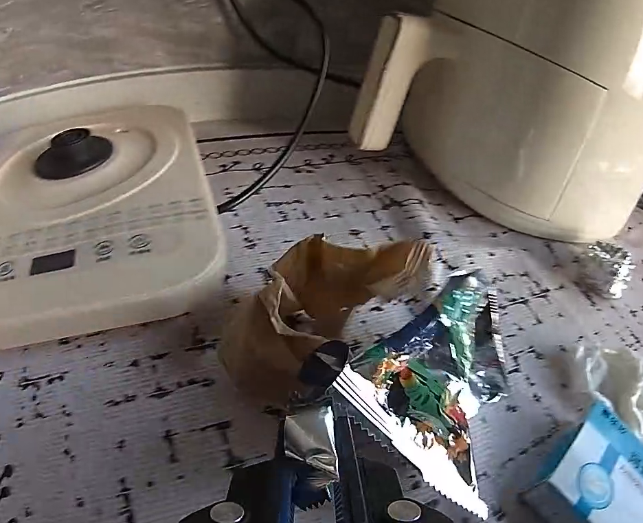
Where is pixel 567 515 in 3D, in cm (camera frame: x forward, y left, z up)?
(12.4, -10.0, -9.6)

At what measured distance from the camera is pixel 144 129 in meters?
0.286

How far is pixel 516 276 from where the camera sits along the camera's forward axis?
0.871 ft

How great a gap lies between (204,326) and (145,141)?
0.505 feet

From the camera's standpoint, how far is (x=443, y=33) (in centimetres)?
26.4

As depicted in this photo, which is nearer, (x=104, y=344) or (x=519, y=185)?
(x=104, y=344)

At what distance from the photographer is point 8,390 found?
0.147 meters

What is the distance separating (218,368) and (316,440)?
8.3 cm

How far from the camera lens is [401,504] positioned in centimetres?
7.4

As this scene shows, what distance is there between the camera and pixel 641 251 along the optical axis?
335 millimetres

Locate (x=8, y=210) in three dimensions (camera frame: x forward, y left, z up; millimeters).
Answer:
(200, 183, 38)

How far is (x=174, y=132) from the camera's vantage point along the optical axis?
285mm

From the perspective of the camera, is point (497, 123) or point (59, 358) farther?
point (497, 123)

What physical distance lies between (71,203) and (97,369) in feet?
0.336

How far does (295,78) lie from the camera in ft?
1.248

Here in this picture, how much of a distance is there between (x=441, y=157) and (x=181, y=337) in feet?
0.772

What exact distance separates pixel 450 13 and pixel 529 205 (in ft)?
0.525

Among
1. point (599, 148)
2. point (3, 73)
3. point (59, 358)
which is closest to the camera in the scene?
point (59, 358)

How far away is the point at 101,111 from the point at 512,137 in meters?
0.323

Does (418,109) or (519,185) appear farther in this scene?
(418,109)

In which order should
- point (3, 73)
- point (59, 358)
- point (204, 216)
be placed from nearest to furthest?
point (59, 358) → point (204, 216) → point (3, 73)

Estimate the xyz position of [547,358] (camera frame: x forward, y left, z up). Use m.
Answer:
(0.215, -0.131, -0.051)

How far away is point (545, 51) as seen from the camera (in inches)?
8.57
